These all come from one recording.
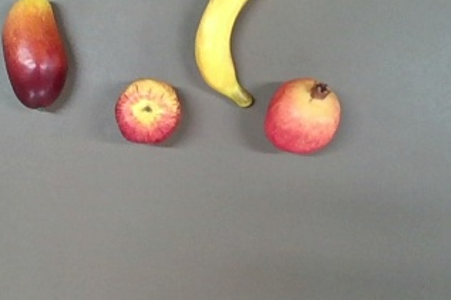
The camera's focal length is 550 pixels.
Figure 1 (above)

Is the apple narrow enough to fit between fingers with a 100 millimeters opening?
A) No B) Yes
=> B) Yes
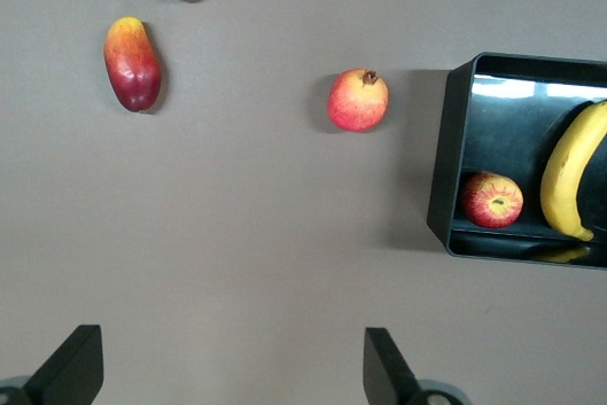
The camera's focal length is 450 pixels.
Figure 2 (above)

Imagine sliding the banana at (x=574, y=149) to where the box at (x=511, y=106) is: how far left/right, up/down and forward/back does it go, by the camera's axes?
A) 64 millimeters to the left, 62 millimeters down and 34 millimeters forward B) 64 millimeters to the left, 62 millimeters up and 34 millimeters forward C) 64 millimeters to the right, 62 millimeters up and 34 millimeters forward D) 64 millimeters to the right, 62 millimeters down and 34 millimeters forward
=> B) 64 millimeters to the left, 62 millimeters up and 34 millimeters forward
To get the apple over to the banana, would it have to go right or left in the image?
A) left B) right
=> B) right
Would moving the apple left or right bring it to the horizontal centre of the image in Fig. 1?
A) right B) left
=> B) left
